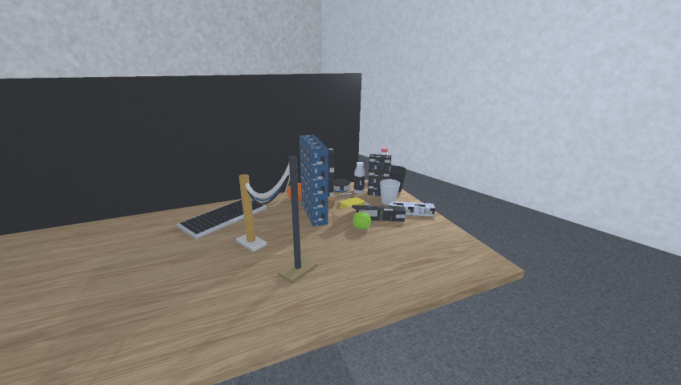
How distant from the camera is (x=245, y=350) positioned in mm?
697

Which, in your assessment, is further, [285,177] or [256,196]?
[256,196]

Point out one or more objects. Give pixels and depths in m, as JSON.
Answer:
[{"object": "box", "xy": [314, 179], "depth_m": 1.107}, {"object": "block", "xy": [343, 218], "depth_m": 1.152}, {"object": "bottle", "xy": [359, 178], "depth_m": 1.422}]

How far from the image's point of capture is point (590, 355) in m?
1.699

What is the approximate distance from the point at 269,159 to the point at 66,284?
99.9 cm

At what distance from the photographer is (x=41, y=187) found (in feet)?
4.458

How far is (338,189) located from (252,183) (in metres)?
0.527

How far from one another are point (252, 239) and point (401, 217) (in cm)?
54.2

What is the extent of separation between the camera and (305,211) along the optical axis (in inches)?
50.54

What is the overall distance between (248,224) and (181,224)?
0.299 meters

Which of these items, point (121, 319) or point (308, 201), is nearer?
point (121, 319)

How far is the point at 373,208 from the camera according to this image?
121.7cm

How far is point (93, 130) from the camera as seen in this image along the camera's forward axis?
53.36 inches

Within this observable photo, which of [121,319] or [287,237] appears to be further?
[287,237]

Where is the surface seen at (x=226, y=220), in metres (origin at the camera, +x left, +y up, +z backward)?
(0.412, -0.103, -1.179)

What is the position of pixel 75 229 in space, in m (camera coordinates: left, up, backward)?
(0.929, -0.131, -1.137)

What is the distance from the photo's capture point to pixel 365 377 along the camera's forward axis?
61.77 inches

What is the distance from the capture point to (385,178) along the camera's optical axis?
1.393 metres
